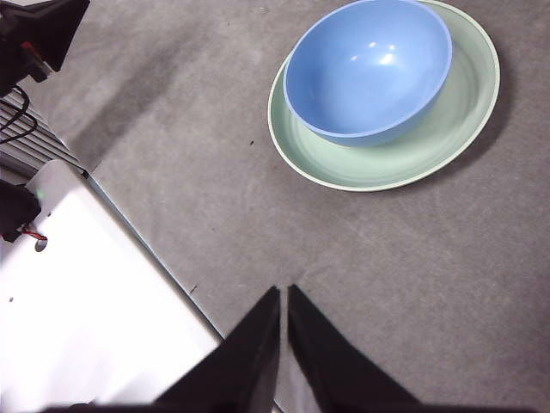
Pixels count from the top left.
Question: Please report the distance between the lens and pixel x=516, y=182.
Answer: about 296 mm

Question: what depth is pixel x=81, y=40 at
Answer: about 598 mm

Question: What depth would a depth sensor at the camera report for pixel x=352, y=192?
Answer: about 345 mm

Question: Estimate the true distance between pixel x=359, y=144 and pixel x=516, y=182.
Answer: about 121 mm

